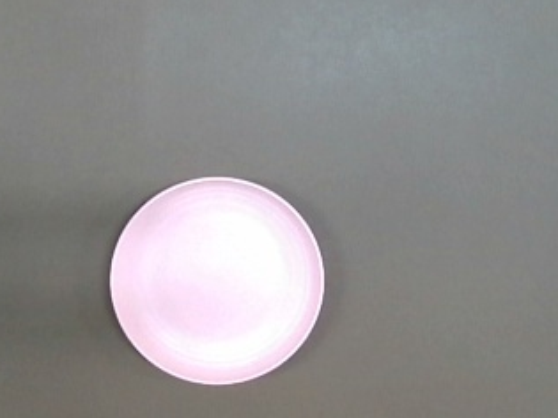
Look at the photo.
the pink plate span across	7.7 inches.
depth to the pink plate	25.4 inches.
